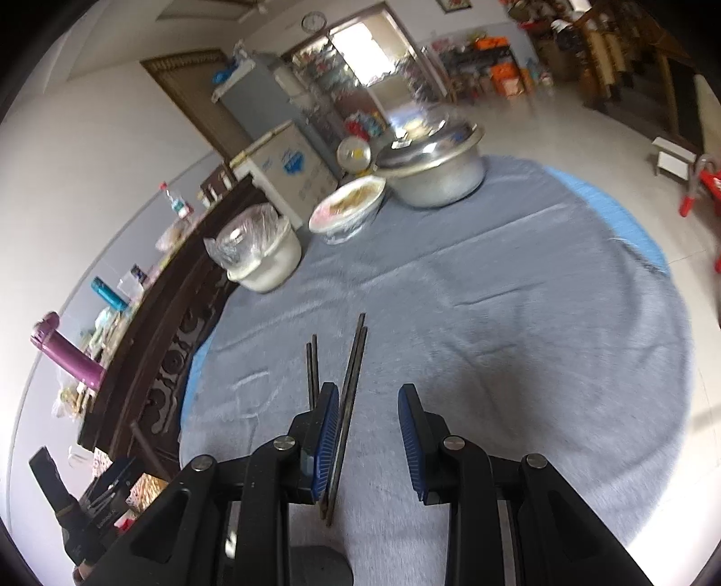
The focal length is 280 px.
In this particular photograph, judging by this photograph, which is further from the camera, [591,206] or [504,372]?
[591,206]

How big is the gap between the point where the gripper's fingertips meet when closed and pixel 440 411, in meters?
0.143

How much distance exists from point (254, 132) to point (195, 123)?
71.7cm

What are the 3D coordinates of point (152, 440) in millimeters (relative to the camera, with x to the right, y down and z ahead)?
(-455, 263, 420)

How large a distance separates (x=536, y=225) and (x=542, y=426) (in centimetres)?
26.0

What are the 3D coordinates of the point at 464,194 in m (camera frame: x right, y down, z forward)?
(0.165, -0.206, 0.407)

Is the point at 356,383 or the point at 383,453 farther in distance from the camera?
the point at 356,383

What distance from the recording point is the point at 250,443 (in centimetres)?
34.0

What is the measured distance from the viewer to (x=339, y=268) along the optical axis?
1.571 feet

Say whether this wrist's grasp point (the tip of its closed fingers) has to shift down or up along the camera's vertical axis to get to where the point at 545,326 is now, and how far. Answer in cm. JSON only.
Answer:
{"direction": "up", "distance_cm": 2.8}

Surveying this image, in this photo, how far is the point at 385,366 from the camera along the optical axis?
0.308m

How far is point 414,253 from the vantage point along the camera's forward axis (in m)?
0.398

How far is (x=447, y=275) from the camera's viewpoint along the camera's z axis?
33.9 centimetres

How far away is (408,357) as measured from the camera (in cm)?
29.9

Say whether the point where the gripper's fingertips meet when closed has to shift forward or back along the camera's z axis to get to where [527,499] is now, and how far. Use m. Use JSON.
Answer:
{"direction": "back", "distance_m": 0.075}

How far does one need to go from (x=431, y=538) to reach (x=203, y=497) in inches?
8.12

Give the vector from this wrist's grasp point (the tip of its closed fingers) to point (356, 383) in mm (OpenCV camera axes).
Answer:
(-11, 39, 184)

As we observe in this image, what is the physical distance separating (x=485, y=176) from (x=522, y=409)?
16.33 inches

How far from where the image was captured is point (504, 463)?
0.237ft

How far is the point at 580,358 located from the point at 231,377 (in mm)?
520

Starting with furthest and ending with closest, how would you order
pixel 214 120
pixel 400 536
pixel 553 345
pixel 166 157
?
1. pixel 214 120
2. pixel 166 157
3. pixel 553 345
4. pixel 400 536

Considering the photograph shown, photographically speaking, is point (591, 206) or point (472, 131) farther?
point (472, 131)

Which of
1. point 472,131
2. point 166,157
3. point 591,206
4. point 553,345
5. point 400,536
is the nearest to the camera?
point 400,536

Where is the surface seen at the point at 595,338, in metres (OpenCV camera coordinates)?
(0.217, 0.019, 0.194)

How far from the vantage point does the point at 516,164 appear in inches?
15.95

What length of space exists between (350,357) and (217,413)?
0.282 meters

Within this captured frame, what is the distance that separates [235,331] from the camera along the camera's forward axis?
0.552 meters
